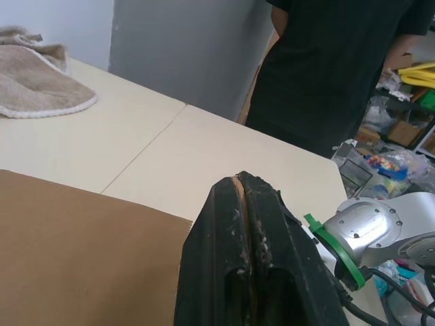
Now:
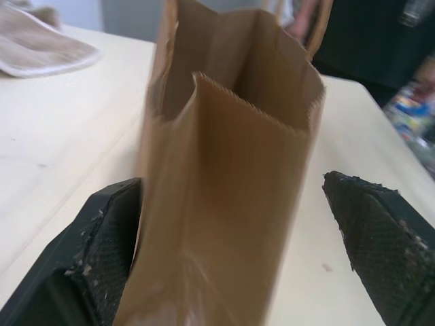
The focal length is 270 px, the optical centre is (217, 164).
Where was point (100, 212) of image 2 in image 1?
on the gripper
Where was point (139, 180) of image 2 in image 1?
on the gripper
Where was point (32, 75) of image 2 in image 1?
[26, 117]
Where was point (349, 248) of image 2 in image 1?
on the gripper
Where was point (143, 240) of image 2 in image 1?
on the gripper
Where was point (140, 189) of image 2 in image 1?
on the gripper
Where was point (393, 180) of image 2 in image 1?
hidden
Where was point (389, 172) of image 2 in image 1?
hidden
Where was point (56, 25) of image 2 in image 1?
[62, 60]
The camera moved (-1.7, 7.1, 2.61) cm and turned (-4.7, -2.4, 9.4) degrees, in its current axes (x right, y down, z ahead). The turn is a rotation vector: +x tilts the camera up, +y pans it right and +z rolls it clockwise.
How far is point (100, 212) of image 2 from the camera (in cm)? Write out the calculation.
In image 1: it moves with the camera, so can't triangulate
Depth by eye ≈ 6.8 cm
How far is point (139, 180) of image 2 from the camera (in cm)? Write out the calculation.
In image 1: it moves with the camera, so can't triangulate
Depth by eye ≈ 8.4 cm
